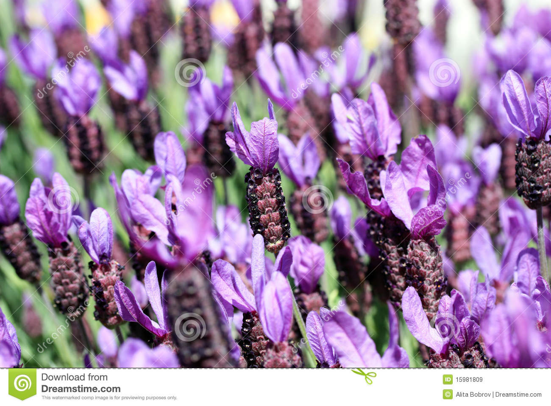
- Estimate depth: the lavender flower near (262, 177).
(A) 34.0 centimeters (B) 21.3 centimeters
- (B)
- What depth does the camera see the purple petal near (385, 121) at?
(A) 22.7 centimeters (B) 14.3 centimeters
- (A)
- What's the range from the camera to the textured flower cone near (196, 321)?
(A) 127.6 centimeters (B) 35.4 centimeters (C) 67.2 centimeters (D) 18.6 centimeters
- (D)
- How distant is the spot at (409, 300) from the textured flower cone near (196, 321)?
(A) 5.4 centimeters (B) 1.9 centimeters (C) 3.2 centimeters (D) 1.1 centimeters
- (A)
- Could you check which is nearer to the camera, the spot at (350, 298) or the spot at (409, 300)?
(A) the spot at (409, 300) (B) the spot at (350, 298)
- (A)
